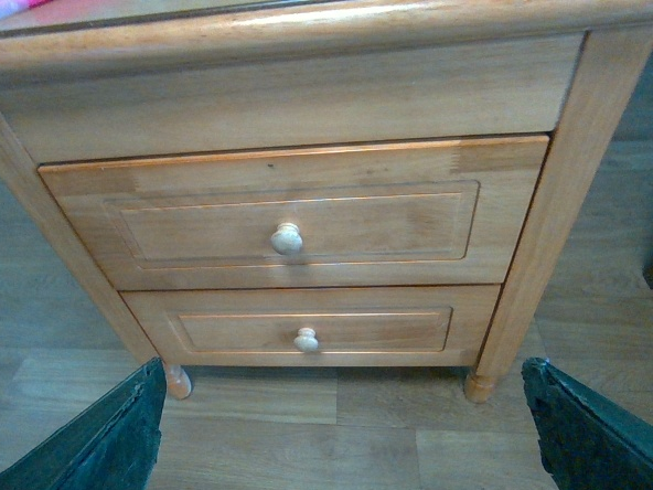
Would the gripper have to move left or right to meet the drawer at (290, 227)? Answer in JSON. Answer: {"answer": "left"}
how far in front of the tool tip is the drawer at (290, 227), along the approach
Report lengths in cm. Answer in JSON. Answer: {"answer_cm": 24.6}
